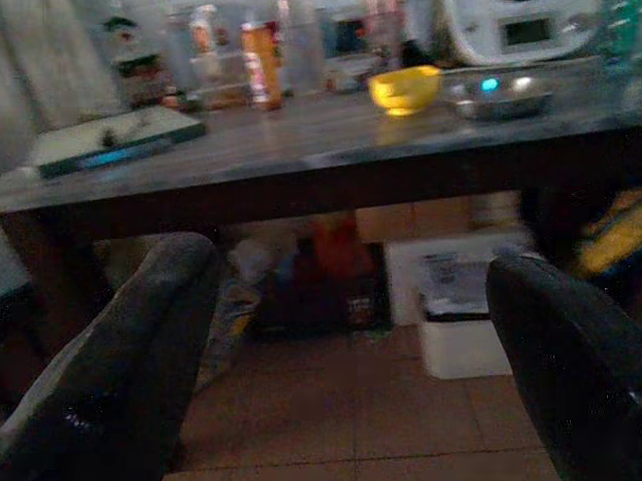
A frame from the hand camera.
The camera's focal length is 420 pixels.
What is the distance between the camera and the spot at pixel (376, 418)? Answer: 98.1 cm.
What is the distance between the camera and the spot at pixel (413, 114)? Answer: 62.1 cm.
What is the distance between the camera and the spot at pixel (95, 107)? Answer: 110.1 cm.
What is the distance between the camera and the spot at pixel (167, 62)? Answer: 105.6 cm.
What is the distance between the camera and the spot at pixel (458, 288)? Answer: 94.6 cm.
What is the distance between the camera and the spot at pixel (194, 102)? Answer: 93.8 cm.
